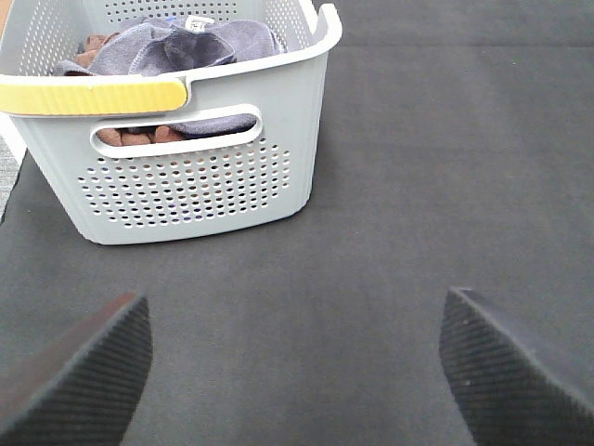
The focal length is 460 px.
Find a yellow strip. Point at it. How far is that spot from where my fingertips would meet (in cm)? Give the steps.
Where the fingertips would meet: pixel (294, 323), depth ≈ 12.1 cm
Yellow strip: pixel (94, 93), depth ≈ 28.9 cm
Ahead = object depth - fingertip depth = 28.9 - 12.1 = 16.8 cm
Right of the fingertips ≈ -12.6 cm
Down from the fingertips ≈ -10.0 cm
Total distance = √(ahead² + right² + down²) = √(16.8² + (-12.6)² + (-10.0)²) = 23.3 cm
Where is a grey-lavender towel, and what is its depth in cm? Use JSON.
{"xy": [177, 47], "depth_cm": 48.2}
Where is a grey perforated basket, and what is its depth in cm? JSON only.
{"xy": [196, 186], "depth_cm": 38.3}
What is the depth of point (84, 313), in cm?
39.3
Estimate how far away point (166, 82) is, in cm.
29.2
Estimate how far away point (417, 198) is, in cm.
49.1
